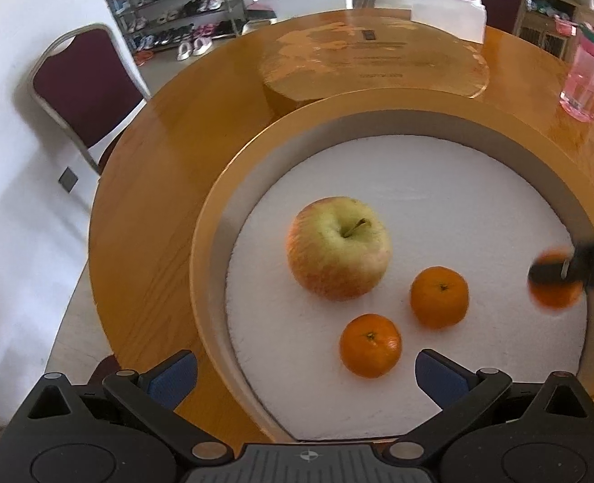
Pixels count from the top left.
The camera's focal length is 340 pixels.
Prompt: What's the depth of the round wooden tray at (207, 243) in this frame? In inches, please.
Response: 10.6 inches.

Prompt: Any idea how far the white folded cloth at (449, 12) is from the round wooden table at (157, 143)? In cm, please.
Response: 61.0 centimetres.

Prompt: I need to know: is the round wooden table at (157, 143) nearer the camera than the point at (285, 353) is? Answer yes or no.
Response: No.

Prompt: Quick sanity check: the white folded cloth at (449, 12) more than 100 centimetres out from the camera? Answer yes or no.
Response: No.

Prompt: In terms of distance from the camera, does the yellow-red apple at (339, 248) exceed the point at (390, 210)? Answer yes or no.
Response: No.

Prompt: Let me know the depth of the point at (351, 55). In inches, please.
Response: 17.9 inches.

